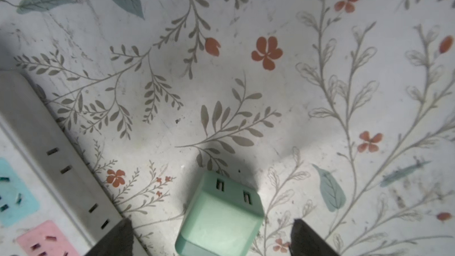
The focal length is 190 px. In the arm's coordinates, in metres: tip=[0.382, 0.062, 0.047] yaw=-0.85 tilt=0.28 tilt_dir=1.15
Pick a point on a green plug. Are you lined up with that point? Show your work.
Green plug: at (219, 220)
Spot straight below the gripper: (213, 211)
Gap right in the image ≈ 0.004 m
Gap up in the image ≈ -0.005 m
Image right, in the arm's axes = (cos(yaw), sin(yaw)) = (cos(-0.85), sin(-0.85)) = (0.660, -0.751)
Image up, in the arm's axes = (-sin(yaw), cos(yaw)) = (0.751, 0.660)
Move = gap right * image right + gap up * image up = 0.004 * (0.660, -0.751) + (-0.005) * (0.751, 0.660) = (-0.001, -0.006) m
New position = tip + move = (0.382, 0.062) + (-0.001, -0.006) = (0.381, 0.056) m
Length of the move = sqrt((-0.001)^2 + (-0.006)^2) = 0.006 m
Lined up (within 0.02 m)? 0.006 < 0.02, so yes
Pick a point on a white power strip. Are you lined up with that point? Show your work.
White power strip: at (25, 131)
Spot straight below the gripper: (213, 211)
Gap right in the image ≈ -0.107 m
Gap up in the image ≈ 0.041 m
Image right, in the arm's axes = (cos(yaw), sin(yaw)) = (cos(-0.85), sin(-0.85)) = (0.660, -0.751)
Image up, in the arm's axes = (-sin(yaw), cos(yaw)) = (0.751, 0.660)
Move = gap right * image right + gap up * image up = -0.107 * (0.660, -0.751) + 0.041 * (0.751, 0.660) = (-0.040, 0.107) m
New position = tip + move = (0.382, 0.062) + (-0.040, 0.107) = (0.342, 0.169) m
Length of the move = sqrt((-0.040)^2 + 0.107^2) = 0.114 m
Lined up (within 0.02 m)? 0.114 >= 0.02, so no
